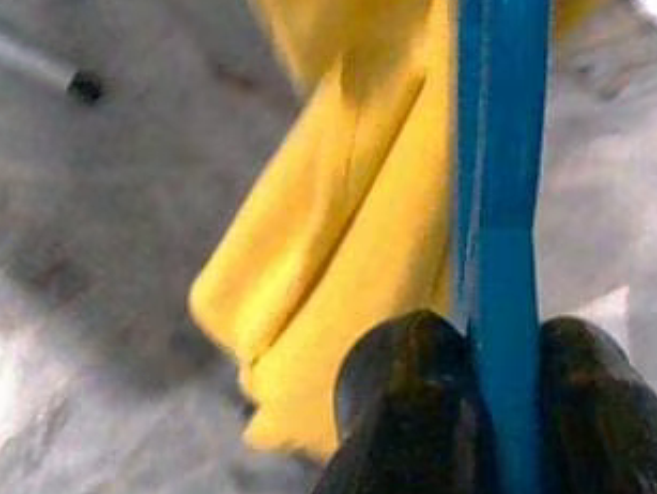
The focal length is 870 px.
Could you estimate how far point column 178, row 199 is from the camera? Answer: Roughly 0.932 meters.
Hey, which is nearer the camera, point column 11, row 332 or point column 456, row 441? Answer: Point column 456, row 441, it seems.
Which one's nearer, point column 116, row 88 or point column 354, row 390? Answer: Point column 354, row 390, it seems.
